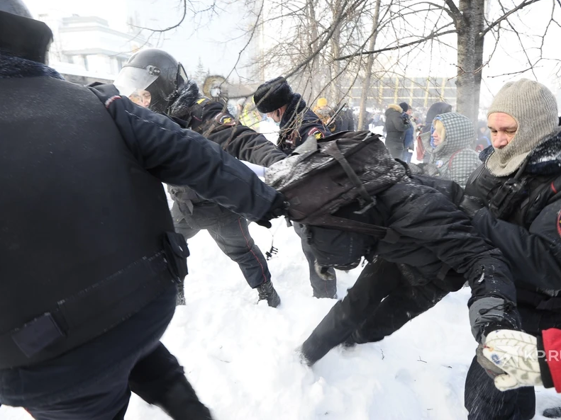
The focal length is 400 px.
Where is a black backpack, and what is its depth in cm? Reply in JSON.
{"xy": [336, 179], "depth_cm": 129.3}
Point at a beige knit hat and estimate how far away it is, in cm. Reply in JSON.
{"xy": [528, 120], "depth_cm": 135.6}
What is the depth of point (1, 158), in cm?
86.3
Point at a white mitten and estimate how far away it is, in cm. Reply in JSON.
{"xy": [513, 358], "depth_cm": 103.6}
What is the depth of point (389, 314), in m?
1.64
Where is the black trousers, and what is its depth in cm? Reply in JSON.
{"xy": [367, 307], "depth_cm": 163.4}
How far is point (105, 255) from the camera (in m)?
0.96
